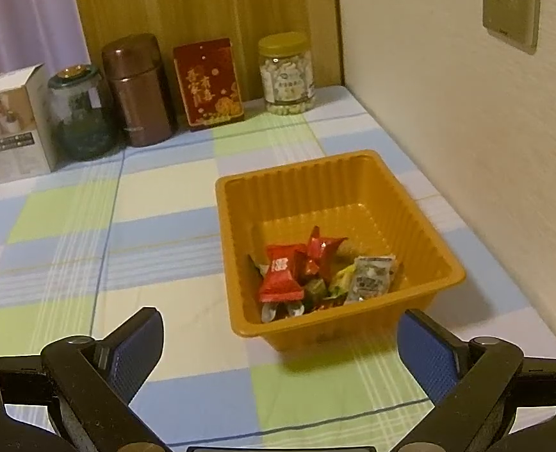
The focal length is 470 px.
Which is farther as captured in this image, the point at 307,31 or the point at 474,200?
the point at 307,31

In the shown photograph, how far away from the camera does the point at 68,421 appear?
0.073 meters

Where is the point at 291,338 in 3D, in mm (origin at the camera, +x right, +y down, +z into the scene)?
(13, 103, 432)

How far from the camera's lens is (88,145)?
2.767 ft

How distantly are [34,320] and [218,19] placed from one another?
25.45 inches

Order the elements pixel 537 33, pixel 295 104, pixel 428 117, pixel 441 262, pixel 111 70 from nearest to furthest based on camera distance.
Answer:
pixel 537 33, pixel 441 262, pixel 428 117, pixel 111 70, pixel 295 104

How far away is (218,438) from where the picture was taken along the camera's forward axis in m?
0.387

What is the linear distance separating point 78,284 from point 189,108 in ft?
1.378

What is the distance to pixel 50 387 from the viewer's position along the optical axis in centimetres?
8.2

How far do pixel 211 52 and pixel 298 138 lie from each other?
220 millimetres

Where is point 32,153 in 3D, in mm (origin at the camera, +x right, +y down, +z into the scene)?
(-461, -131, 808)

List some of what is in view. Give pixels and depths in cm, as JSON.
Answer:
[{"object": "wrapped snacks", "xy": [321, 277], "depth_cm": 50.1}, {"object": "ribbed orange plastic tray", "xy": [436, 265], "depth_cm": 45.2}]

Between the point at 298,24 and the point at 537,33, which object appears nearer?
the point at 537,33

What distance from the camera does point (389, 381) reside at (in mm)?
413

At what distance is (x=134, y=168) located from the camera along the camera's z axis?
0.810m

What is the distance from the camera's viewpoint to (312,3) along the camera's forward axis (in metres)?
0.881

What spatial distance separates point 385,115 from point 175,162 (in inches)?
14.67

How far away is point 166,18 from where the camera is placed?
84.5cm
